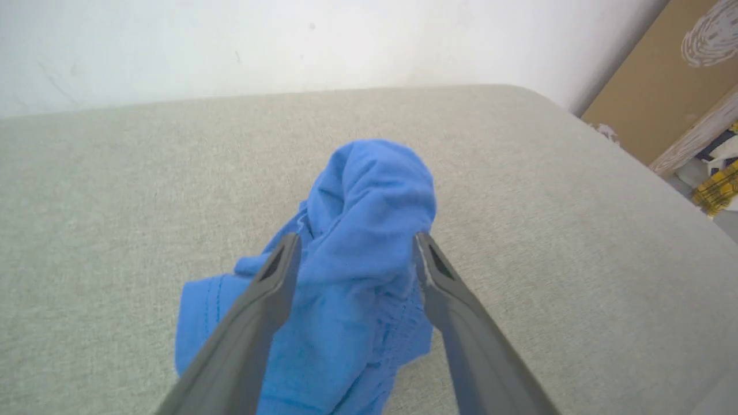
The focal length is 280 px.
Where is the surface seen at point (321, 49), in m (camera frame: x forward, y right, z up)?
(0.510, -0.081, 0.273)

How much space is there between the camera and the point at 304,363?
12.0 centimetres

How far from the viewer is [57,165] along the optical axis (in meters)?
0.239

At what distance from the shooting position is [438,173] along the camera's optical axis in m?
0.298

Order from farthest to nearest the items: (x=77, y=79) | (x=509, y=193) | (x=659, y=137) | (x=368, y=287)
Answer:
1. (x=659, y=137)
2. (x=77, y=79)
3. (x=509, y=193)
4. (x=368, y=287)

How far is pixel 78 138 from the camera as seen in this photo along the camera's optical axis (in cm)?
27.0

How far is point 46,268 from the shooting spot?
6.91 inches

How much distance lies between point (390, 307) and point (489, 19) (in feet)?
2.206

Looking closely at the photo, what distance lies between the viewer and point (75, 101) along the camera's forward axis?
16.69 inches

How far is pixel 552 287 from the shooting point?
0.237 m

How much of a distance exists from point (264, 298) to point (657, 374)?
1.031ft

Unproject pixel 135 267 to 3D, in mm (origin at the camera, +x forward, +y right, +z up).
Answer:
(185, -153, -45)

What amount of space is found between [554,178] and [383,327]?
0.308 metres

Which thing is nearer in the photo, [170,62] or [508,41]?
[170,62]

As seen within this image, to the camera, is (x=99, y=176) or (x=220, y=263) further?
(x=99, y=176)

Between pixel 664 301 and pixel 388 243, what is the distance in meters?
0.311

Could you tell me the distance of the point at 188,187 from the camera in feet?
0.777

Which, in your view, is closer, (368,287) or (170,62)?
(368,287)

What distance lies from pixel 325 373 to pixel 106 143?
0.305 m

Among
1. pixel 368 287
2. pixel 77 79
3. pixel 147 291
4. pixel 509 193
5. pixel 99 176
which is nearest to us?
pixel 368 287

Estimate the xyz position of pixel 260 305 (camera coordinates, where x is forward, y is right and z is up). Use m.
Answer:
(0.074, -0.027, -0.027)

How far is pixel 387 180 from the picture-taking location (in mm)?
124

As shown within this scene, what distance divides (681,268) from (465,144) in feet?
0.855
